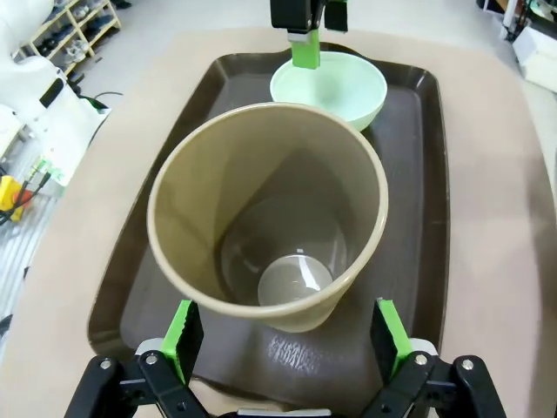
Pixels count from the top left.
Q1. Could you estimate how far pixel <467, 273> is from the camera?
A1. 24.3 centimeters, roughly.

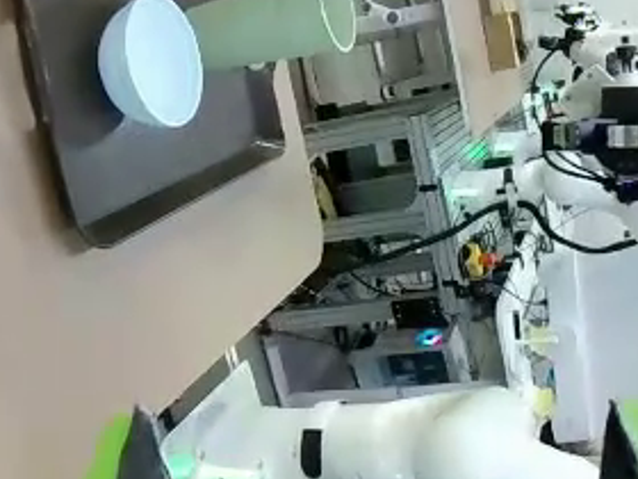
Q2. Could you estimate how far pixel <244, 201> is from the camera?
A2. 90.6 centimeters, roughly.

